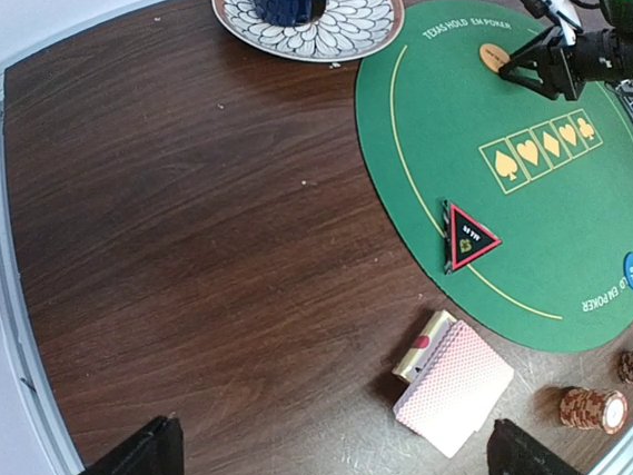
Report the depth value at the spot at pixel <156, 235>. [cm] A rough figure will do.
29

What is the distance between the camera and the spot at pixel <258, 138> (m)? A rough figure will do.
0.33

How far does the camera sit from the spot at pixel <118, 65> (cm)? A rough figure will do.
33

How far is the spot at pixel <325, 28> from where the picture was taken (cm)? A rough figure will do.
37

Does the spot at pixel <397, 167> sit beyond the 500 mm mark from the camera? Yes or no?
no

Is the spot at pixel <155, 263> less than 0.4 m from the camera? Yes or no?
yes

